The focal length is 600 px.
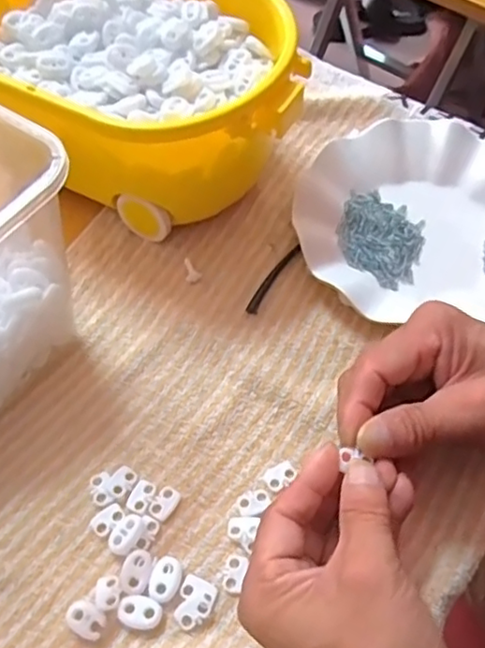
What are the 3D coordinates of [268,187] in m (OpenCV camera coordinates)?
(0.019, -0.100, 0.454)

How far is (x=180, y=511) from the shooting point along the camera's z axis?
32.8 centimetres

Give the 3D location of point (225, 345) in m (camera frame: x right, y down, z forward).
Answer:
(-0.011, 0.014, 0.382)

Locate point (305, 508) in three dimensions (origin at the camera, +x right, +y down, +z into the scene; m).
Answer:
(0.029, 0.085, 0.274)

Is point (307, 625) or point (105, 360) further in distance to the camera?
point (105, 360)

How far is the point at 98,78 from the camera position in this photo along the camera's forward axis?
39.9cm

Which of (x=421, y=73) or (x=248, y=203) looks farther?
(x=421, y=73)

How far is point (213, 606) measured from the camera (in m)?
0.300

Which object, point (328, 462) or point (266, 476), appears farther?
point (266, 476)

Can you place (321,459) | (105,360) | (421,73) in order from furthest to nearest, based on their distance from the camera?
(421,73)
(105,360)
(321,459)

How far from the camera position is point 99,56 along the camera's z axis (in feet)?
1.344

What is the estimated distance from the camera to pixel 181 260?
16.48 inches

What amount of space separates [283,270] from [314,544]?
0.632 ft

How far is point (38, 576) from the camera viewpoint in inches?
12.11

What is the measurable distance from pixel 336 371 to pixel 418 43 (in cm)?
114.2

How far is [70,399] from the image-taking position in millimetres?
363

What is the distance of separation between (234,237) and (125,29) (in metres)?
0.156

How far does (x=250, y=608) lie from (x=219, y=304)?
0.202m

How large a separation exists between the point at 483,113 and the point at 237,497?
123.8 centimetres

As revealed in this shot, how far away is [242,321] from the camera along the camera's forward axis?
0.393 m

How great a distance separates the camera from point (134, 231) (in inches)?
17.04

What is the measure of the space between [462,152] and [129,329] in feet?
0.913

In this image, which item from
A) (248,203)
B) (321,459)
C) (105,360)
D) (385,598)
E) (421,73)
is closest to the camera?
(385,598)
